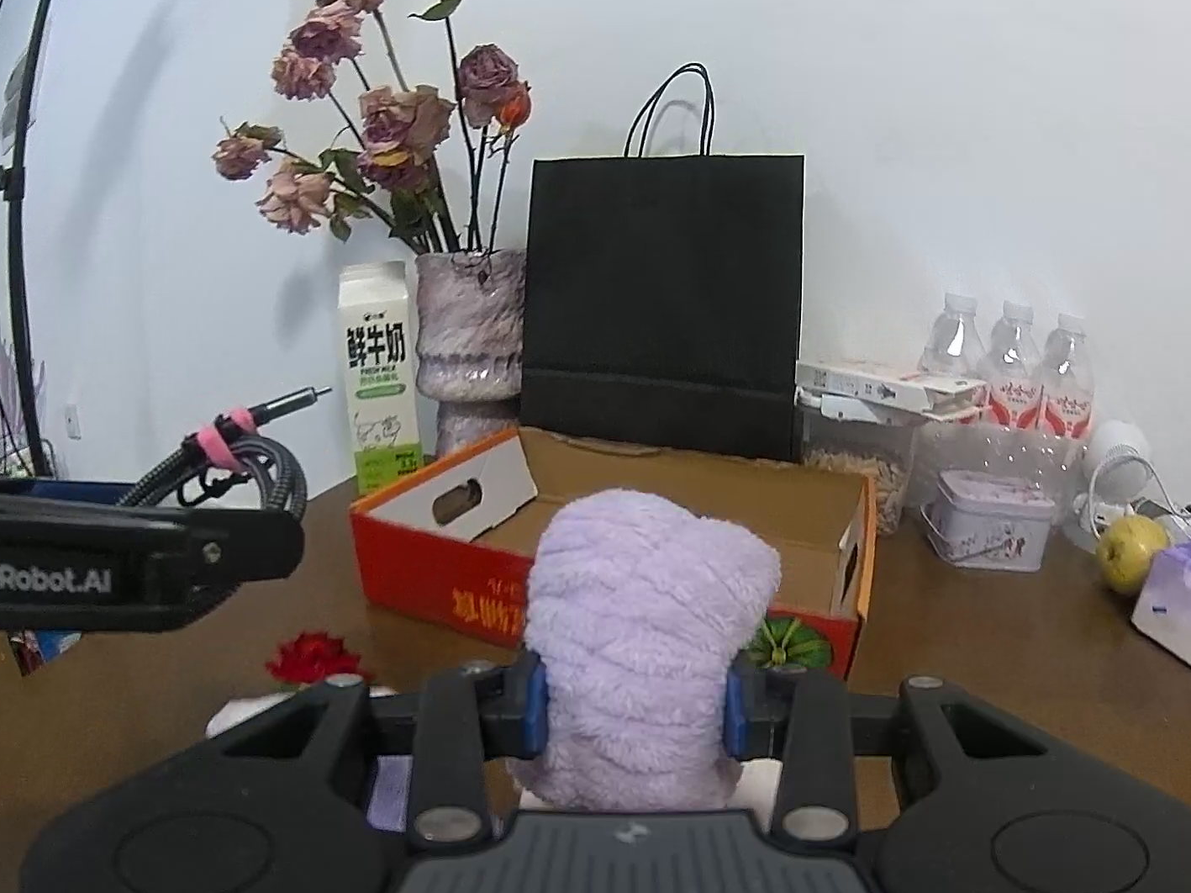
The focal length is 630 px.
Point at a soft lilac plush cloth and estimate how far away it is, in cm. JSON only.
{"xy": [649, 594], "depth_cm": 11.5}
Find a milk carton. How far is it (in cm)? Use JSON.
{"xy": [378, 324], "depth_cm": 55.7}
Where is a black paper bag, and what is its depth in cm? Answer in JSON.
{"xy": [663, 267], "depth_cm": 50.9}
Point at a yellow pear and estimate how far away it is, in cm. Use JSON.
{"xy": [1125, 552], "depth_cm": 40.1}
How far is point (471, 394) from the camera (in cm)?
58.4
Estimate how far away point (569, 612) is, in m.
0.116
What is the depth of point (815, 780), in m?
0.065
